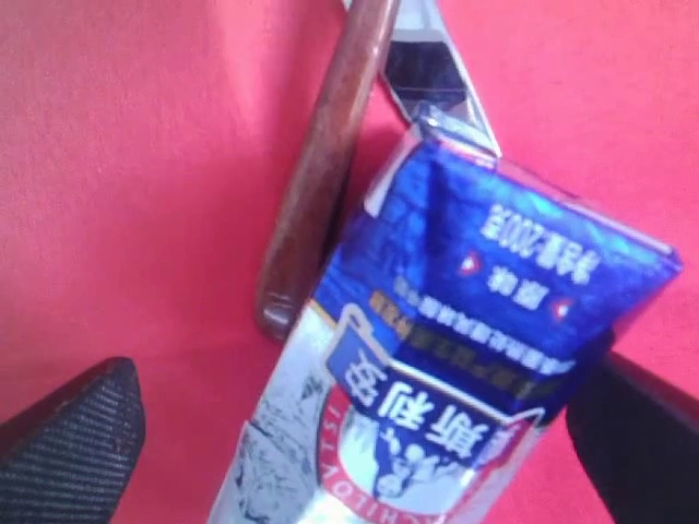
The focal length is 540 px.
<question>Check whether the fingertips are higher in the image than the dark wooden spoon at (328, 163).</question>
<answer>no</answer>
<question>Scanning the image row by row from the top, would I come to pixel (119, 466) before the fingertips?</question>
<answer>no</answer>
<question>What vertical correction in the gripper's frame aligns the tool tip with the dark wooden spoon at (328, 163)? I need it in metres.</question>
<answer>0.048 up</answer>
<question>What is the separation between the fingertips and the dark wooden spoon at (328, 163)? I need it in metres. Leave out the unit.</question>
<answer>0.051</answer>
